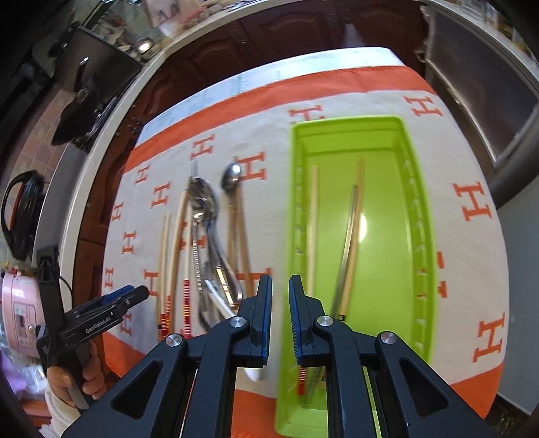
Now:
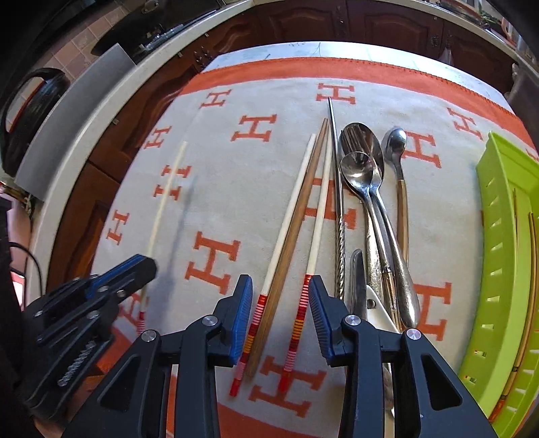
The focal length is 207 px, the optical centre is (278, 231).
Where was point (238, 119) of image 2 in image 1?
[153, 191]
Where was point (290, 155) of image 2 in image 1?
[176, 210]
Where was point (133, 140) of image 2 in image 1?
[105, 213]
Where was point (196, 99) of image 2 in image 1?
[132, 176]
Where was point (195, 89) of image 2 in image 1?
[131, 166]
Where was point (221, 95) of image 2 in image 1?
[145, 170]
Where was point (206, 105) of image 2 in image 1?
[138, 181]
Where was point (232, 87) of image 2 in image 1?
[150, 162]
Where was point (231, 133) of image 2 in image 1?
[150, 203]
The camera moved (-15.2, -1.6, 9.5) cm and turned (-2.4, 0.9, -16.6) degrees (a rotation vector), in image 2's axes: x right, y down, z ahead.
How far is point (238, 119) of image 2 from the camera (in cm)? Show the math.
Match in image 1: (153, 191)
Lens distortion: too large to triangulate
Depth by eye ≈ 21.9 cm
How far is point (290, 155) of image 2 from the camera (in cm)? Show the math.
Match in image 1: (176, 210)
Lens distortion: too large to triangulate
Depth by eye ≈ 18.3 cm
